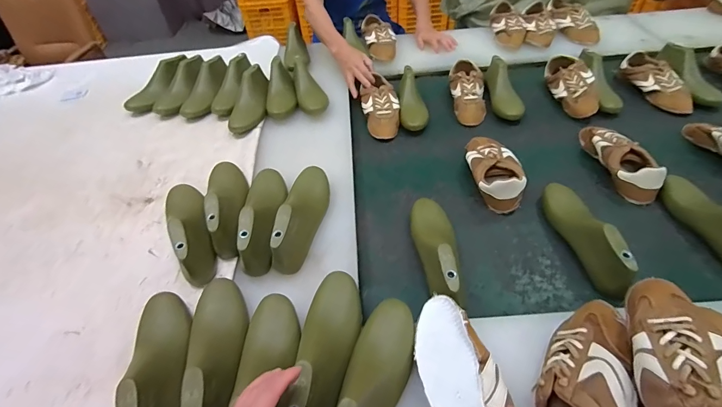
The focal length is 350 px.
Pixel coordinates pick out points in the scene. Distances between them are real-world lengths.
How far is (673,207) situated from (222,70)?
119.6 cm

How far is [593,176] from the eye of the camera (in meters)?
0.826

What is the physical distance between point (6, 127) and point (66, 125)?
16.0cm

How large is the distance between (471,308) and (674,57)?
40.44 inches

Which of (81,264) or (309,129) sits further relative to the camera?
(309,129)

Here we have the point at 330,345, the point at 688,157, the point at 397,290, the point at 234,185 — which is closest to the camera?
the point at 330,345

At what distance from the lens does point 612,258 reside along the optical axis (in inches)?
23.06

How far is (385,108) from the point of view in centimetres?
98.1

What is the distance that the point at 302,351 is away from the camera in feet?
1.601

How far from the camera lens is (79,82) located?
122.0 centimetres

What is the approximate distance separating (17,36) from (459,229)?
266.7 cm

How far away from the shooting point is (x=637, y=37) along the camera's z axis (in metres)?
1.202

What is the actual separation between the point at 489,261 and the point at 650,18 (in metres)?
1.283

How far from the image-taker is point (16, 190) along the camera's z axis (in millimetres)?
838

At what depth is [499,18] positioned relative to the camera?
1247mm

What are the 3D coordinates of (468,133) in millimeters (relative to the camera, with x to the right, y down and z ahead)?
(296, -193, 970)

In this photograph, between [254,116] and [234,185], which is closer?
[234,185]

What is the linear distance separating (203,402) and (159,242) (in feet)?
1.290

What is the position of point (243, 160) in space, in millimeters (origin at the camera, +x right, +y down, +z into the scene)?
(-290, -107, 875)

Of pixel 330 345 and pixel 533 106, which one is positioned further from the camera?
pixel 533 106

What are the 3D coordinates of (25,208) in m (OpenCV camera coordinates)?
(-0.768, 0.012, 0.809)

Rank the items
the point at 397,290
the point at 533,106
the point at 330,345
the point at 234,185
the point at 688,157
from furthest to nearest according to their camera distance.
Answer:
the point at 533,106 → the point at 688,157 → the point at 234,185 → the point at 397,290 → the point at 330,345

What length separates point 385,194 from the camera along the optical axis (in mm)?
829
